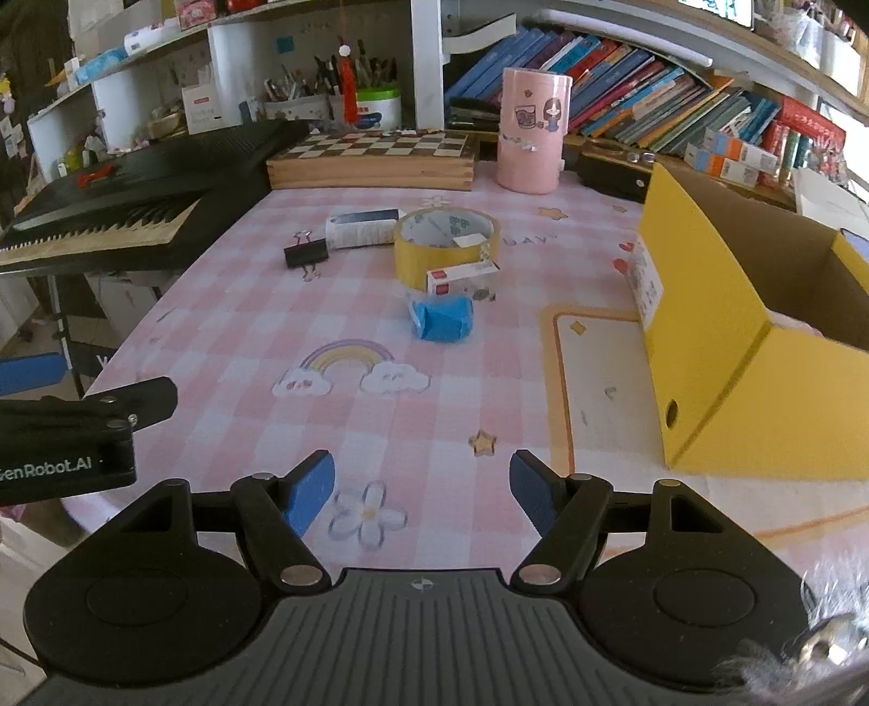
To set a sponge in the same half of the image as the part of the open yellow box at (749, 337), should the robot put it in the left or right half?

Right.

Suppose the white tube and the pink cylinder at (532, 142) switched positions. On which side of the pink cylinder at (532, 142) would the white tube then be, right or left?

Right.

Turning the picture a quarter turn counterclockwise, is the pink cylinder at (532, 142) then below or above the black binder clip?

Above.

Turn the photo upside down with a half-turn. Is the black binder clip then to the left or right of the blue packet at (441, 319)?

Right.

